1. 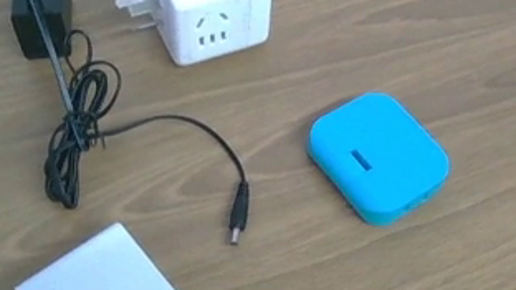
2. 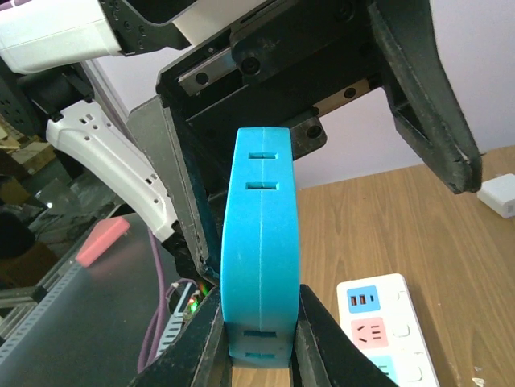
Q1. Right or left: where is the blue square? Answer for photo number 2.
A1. Right

